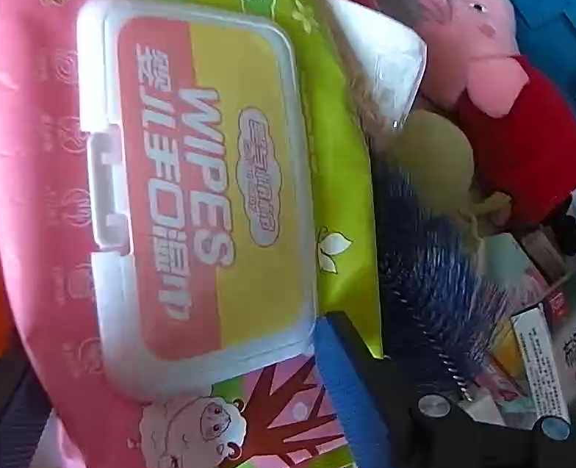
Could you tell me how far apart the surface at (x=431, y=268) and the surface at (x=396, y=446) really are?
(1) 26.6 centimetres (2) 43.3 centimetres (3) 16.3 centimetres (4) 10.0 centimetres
(4)
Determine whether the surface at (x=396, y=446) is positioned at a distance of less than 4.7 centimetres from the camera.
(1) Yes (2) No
(2)
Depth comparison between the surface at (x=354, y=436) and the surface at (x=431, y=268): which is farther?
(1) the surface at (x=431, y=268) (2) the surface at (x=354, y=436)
(1)
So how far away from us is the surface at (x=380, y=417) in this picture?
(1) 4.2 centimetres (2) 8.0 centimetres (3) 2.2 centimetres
(2)
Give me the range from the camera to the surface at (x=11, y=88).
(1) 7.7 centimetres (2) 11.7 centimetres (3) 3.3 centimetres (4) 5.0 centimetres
(1)
